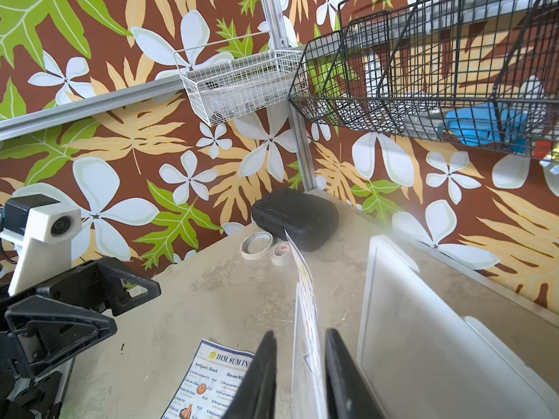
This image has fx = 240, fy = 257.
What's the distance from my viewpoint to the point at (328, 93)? The point at (328, 93) sits 58.3 centimetres from the camera.
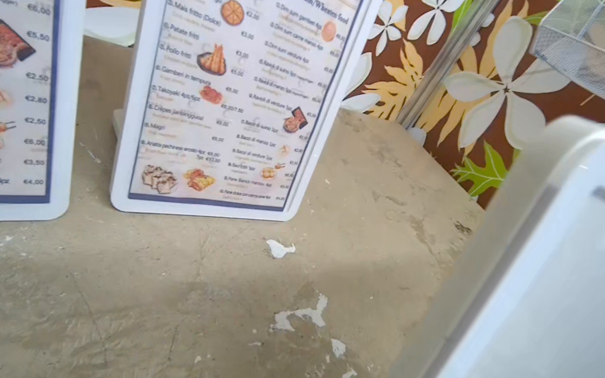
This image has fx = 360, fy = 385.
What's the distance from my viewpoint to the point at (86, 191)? The point at (86, 191) sits 27.8 centimetres from the camera.
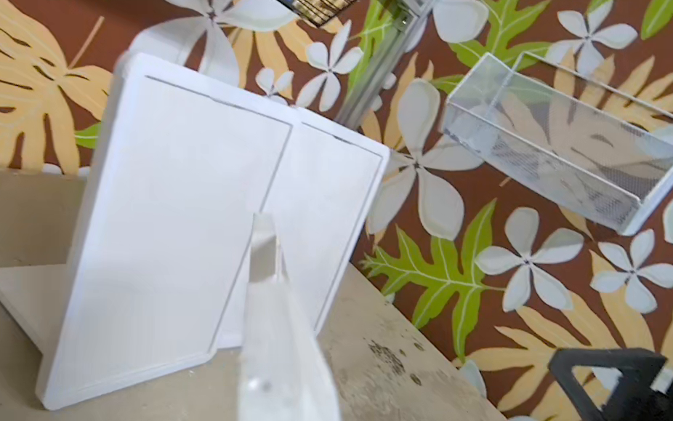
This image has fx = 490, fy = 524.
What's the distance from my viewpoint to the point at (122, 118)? The point at (122, 118) sits 25.0 centimetres from the camera.
